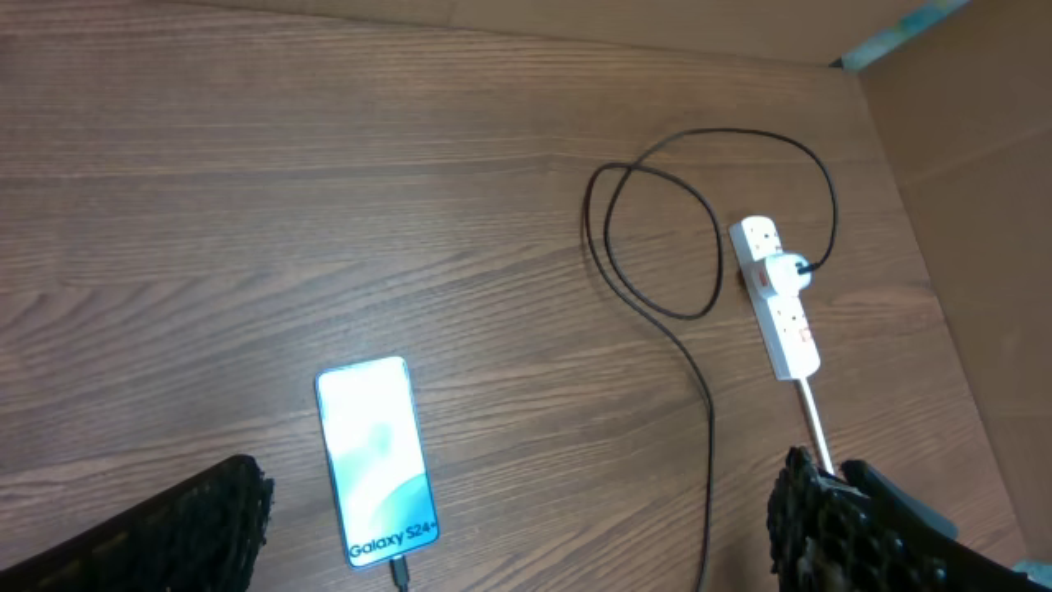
Q: The phone at pixel (382, 484) width in mm?
A: The width across the phone at pixel (382, 484) works out to 73 mm.
Q: Longest visible extent of the phone at pixel (382, 484) in mm?
A: Measured along its longest side, the phone at pixel (382, 484) is about 159 mm.
